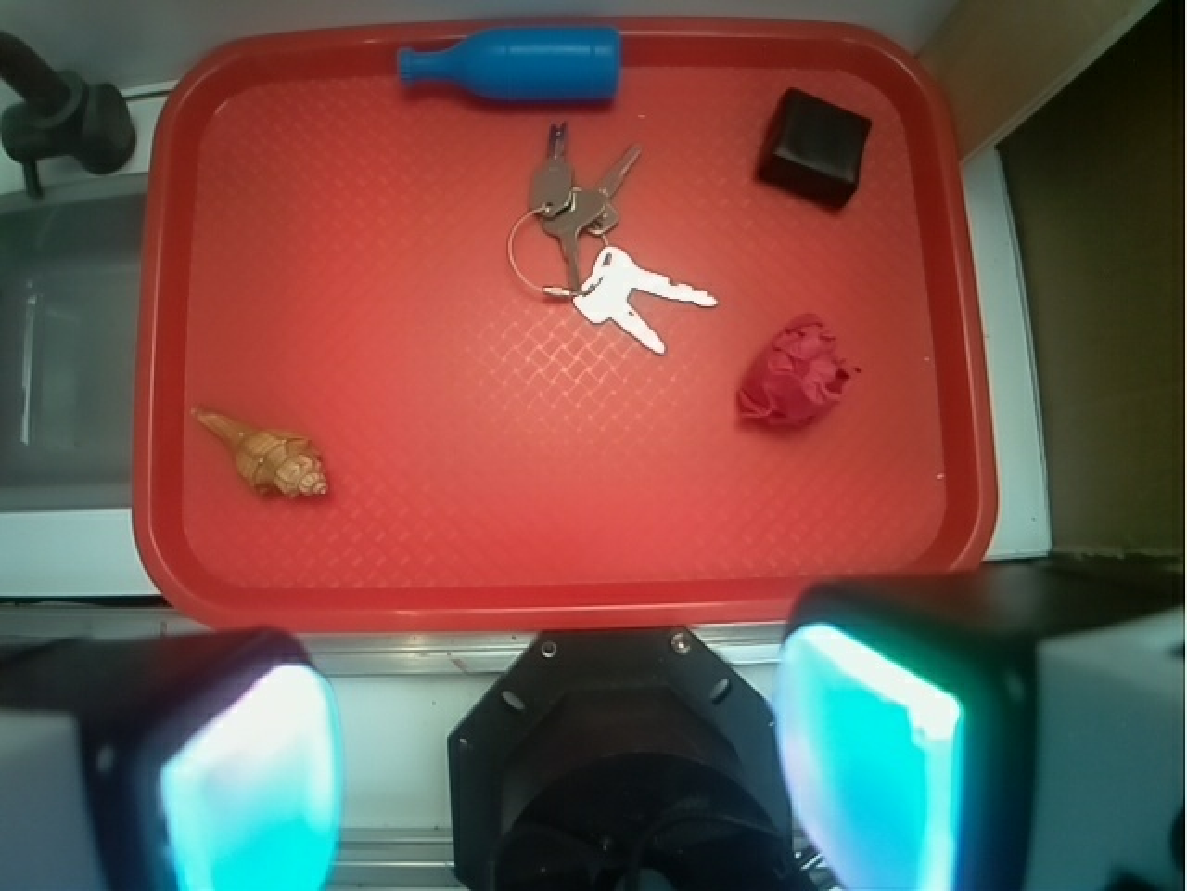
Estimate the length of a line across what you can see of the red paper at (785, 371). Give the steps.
Physical size: about 4.3 cm
Edges: (762, 348), (825, 411)
Size in pixels = sqrt((825 - 762)^2 + (411 - 348)^2) = 89 px
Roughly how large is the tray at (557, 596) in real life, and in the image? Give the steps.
Physical size: about 42.2 cm
Edges: (140, 333), (976, 316)
Size in pixels = sqrt((976 - 140)^2 + (333 - 316)^2) = 836 px
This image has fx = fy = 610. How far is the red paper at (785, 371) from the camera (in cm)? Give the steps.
Depth = focal length * physical size / size in pixels = 610 * 4.3 / 89 = 29.5 cm
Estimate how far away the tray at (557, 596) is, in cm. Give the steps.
Depth = focal length * physical size / size in pixels = 610 * 42.2 / 836 = 30.8 cm
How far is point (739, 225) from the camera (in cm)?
31.8
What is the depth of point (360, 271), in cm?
31.3
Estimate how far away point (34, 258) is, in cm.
32.0
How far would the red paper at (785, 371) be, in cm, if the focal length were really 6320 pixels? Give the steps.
Depth = focal length * physical size / size in pixels = 6320 * 4.3 / 89 = 305.3 cm
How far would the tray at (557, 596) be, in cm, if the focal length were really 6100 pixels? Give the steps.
Depth = focal length * physical size / size in pixels = 6100 * 42.2 / 836 = 307.9 cm
